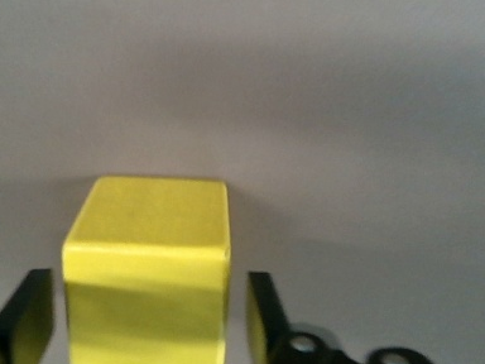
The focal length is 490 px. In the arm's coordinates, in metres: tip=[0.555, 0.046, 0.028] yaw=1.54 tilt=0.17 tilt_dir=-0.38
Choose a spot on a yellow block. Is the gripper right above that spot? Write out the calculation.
Yellow block: at (147, 278)
Where the gripper would land: (152, 296)
Gap right in the picture ≈ 0.001 m
Gap up in the picture ≈ 0.017 m
Picture right, in the arm's axes = (cos(yaw), sin(yaw)) = (cos(1.54), sin(1.54)) = (0.031, 1.000)
Picture up, in the arm's axes = (-sin(yaw), cos(yaw)) = (-1.000, 0.031)
Move = gap right × picture right + gap up × picture up = 0.001 × (0.031, 1.000) + 0.017 × (-1.000, 0.031) = (-0.017, 0.002) m
Goal = tip + move = (0.555, 0.046) + (-0.017, 0.002) = (0.538, 0.048) m
Distance to move = √((-0.017)² + 0.002²) = 0.017 m
Lined up (within 0.02 m)? 0.017 < 0.02, so yes
